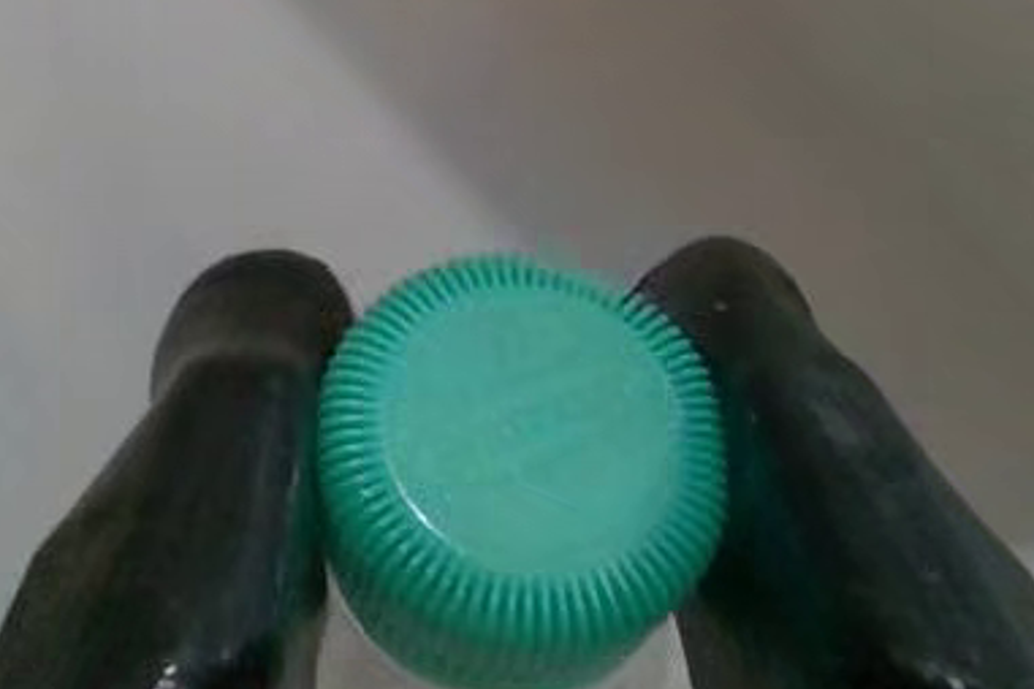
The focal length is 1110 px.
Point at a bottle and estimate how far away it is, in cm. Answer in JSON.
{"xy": [522, 473], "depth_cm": 7.4}
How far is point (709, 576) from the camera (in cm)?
7.8
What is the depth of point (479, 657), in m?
0.073
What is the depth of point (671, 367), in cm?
7.9
